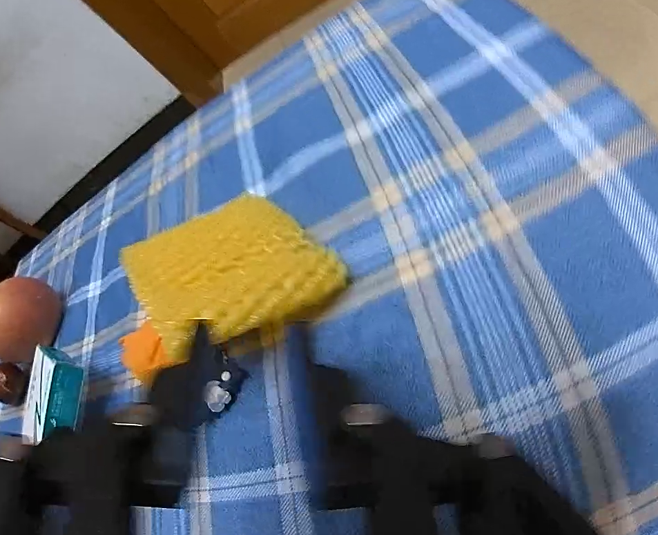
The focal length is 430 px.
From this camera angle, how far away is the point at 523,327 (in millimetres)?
132

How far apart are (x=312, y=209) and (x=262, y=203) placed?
0.02m

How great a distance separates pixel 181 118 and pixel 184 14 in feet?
1.41

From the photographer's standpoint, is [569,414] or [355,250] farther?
[355,250]

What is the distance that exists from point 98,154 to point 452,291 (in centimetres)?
175.9

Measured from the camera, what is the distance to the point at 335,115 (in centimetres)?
22.5

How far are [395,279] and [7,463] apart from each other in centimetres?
14.1

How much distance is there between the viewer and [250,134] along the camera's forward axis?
26.1cm

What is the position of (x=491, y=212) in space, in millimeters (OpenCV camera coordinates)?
(63, -19, 155)

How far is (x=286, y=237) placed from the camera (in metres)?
0.18

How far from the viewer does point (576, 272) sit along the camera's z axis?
0.13 metres

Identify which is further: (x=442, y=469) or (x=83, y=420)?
(x=83, y=420)

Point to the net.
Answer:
(233, 269)

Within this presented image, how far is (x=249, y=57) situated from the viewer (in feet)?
5.08

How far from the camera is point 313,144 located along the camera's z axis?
223mm

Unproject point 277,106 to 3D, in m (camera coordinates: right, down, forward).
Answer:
(-0.031, -0.103, 0.259)

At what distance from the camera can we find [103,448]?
0.07 m

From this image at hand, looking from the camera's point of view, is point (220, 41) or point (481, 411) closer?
point (481, 411)
